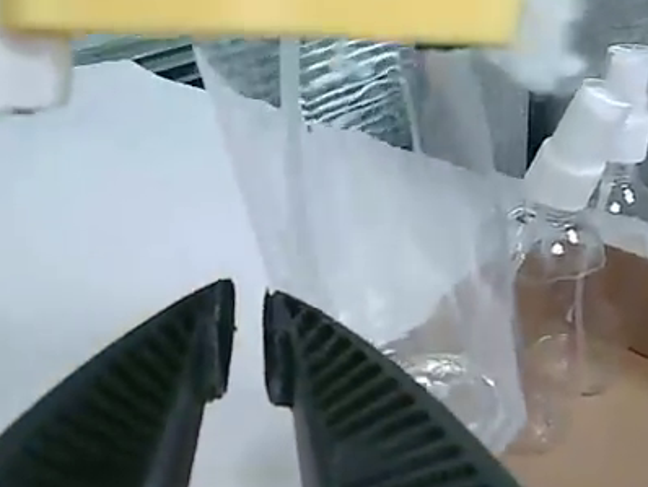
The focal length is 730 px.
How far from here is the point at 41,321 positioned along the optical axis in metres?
0.39

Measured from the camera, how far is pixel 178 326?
12.2 centimetres

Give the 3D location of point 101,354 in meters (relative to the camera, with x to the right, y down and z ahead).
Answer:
(-0.034, 0.017, 0.111)

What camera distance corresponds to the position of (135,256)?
458 mm

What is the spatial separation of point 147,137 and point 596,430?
1.500ft

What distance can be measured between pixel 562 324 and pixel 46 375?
0.779 ft

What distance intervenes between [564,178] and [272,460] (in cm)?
16.2

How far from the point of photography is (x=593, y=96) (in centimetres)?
26.1

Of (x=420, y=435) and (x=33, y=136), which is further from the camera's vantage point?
(x=33, y=136)

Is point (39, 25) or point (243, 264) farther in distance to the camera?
point (243, 264)

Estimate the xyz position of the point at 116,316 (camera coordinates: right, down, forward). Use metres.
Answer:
(-0.113, 0.040, 0.398)

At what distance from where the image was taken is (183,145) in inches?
25.05

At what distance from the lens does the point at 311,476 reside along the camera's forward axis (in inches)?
3.86

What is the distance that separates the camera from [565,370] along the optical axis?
0.33m

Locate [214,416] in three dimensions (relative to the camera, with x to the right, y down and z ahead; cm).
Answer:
(-4.9, 7.7, 33.2)

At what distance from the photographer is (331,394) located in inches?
4.26

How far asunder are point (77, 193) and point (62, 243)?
0.08 m

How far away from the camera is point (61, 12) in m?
0.06

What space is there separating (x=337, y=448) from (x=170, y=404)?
0.03 m

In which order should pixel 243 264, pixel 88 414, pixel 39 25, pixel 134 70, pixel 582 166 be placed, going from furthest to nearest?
pixel 134 70 > pixel 243 264 > pixel 582 166 > pixel 88 414 > pixel 39 25

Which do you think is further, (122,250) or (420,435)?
(122,250)

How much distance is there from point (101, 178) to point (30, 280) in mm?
161

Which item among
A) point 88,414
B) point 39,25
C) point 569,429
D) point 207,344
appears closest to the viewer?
point 39,25
